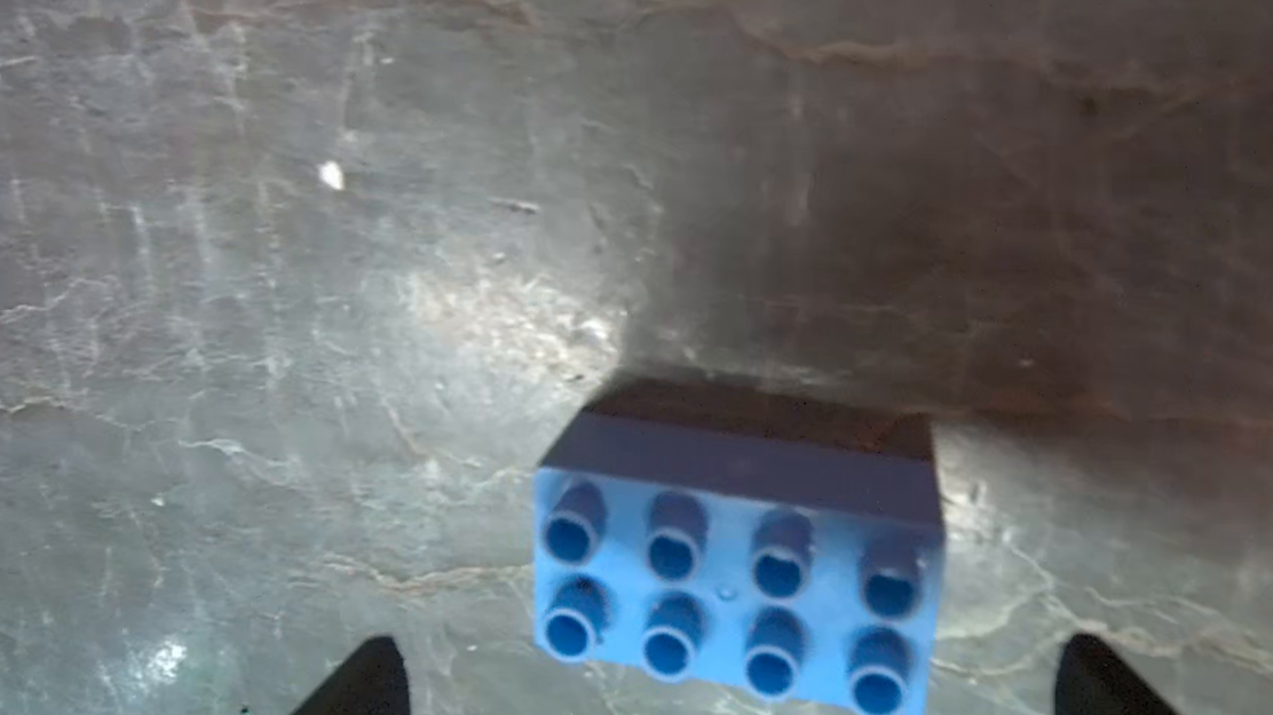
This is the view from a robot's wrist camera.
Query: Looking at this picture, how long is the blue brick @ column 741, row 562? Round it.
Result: Around 6 centimeters
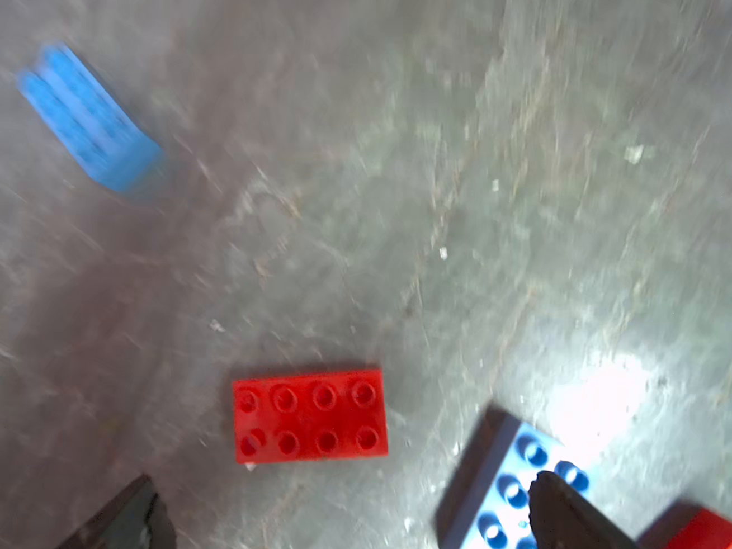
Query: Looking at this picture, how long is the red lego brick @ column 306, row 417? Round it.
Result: Around 6 centimeters
